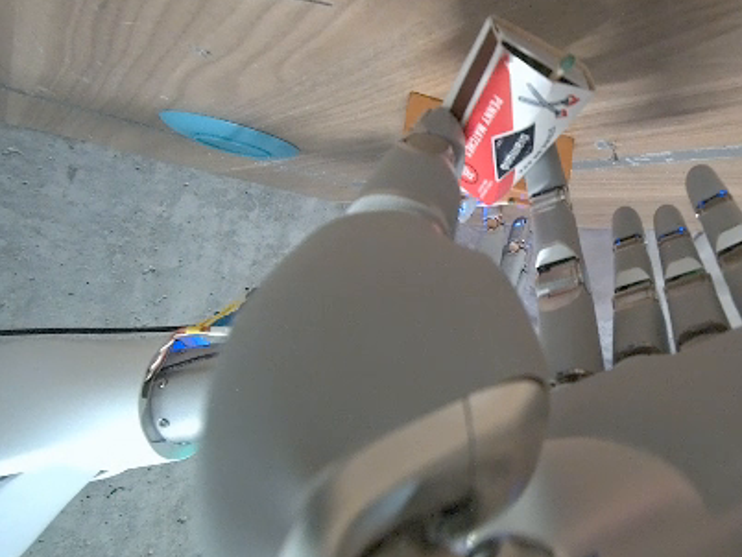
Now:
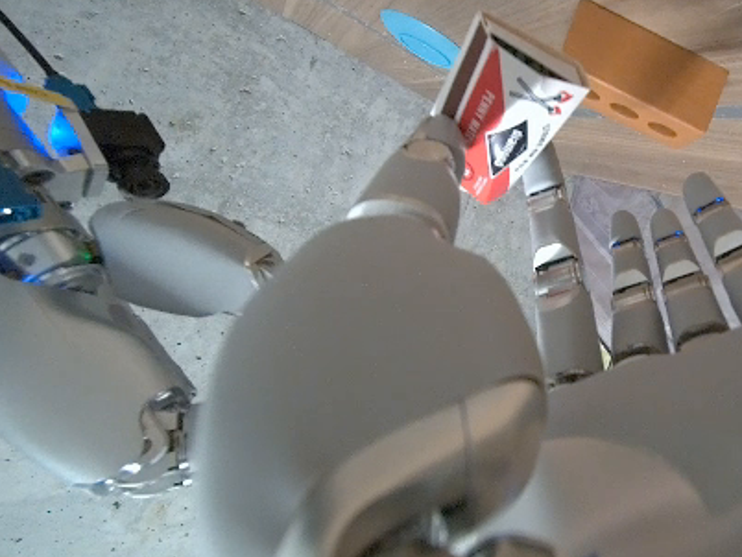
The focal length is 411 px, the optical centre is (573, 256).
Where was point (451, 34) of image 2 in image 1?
[263, 127]
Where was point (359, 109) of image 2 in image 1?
[157, 215]
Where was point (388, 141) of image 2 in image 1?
[209, 242]
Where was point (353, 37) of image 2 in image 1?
[127, 137]
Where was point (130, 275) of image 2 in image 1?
out of view
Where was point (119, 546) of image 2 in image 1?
out of view
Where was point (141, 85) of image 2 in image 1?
out of view
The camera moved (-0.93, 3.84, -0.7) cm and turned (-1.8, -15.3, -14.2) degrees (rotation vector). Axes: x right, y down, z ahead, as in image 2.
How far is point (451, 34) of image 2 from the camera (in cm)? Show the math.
In image 1: (263, 127)
Lens distortion: small, but non-square pixels can throw off triangulation
Depth ≈ 39.0 cm
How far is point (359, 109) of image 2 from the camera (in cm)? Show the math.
In image 1: (157, 215)
Lens distortion: small, but non-square pixels can throw off triangulation
Depth ≈ 70.2 cm
